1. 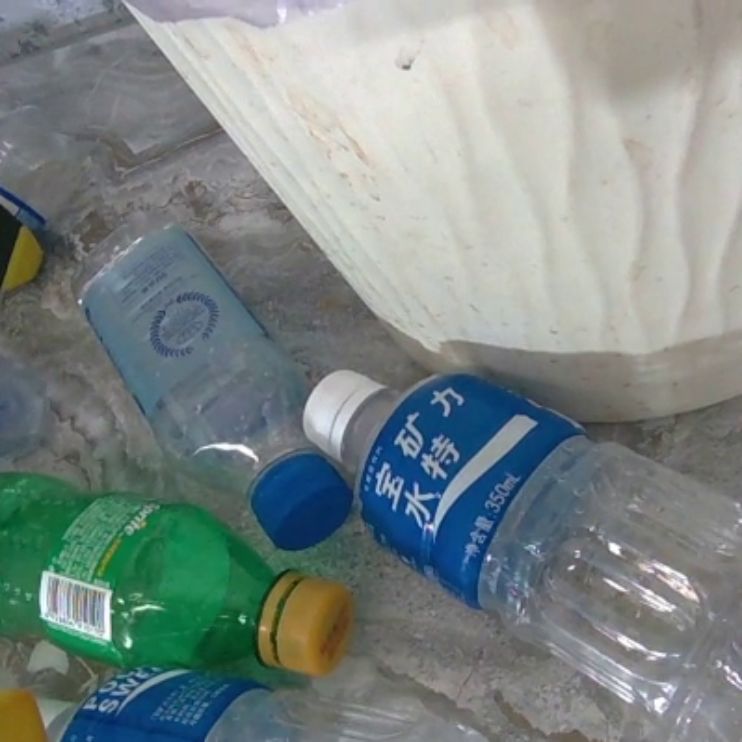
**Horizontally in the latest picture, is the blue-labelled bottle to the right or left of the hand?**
right

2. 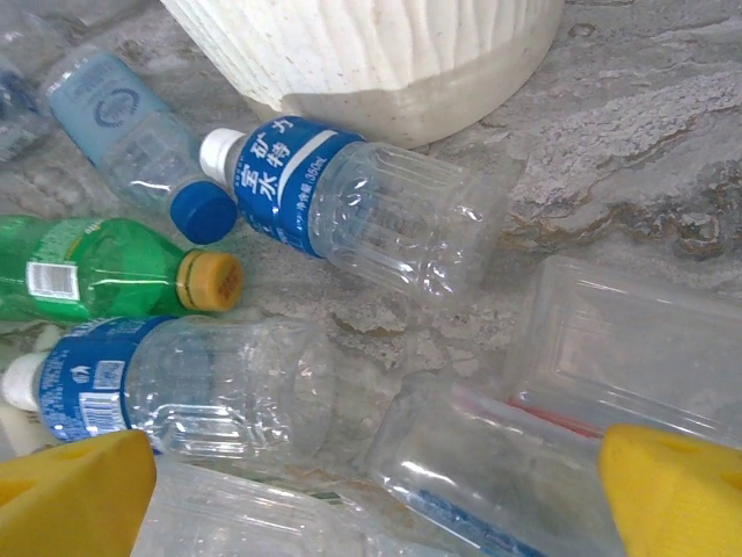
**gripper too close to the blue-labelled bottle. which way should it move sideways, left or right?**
right

